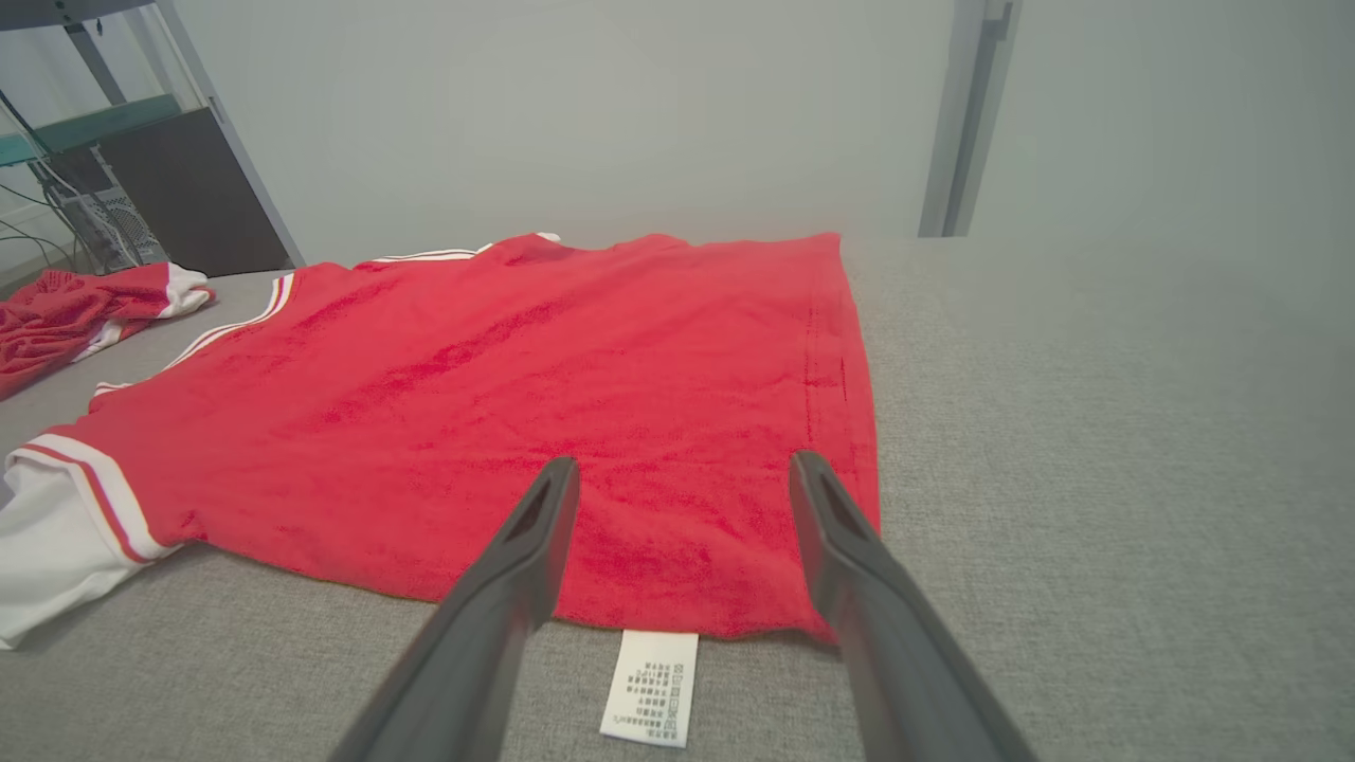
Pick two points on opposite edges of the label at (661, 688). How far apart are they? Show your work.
Physical span ≈ 2.4 cm
Endpoints: (611, 682), (692, 692)
Apparent span = √((692 − 611)² + (692 − 682)²) = 82 px
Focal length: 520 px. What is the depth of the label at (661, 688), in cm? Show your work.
Depth = focal length × physical span ÷ apparent span = 520 × 2.4 ÷ 82 = 15.2 cm
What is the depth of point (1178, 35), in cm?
50.4
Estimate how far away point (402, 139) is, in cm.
70.1
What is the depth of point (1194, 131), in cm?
55.3
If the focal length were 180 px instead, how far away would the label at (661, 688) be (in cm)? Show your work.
Depth = focal length × physical span ÷ apparent span = 180 × 2.4 ÷ 82 = 5.3 cm
